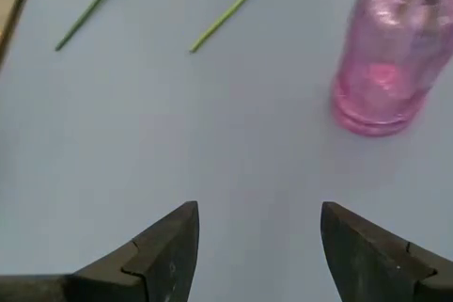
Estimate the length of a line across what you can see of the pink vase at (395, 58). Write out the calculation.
True size ≈ 5.5 cm
Edge pixels: (344, 45), (441, 70)
Size in the image = √((441 - 344)² + (70 - 45)²) = 100 px
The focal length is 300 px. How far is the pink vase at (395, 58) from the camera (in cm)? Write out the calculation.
Distance = focal length × true size / size in the image = 300 × 5.5 / 100 = 16.5 cm
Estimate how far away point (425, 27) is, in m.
0.144
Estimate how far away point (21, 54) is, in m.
0.331
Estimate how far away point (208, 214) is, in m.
0.229
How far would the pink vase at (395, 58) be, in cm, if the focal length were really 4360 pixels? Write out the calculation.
Distance = focal length × true size / size in the image = 4360 × 5.5 / 100 = 239.8 cm
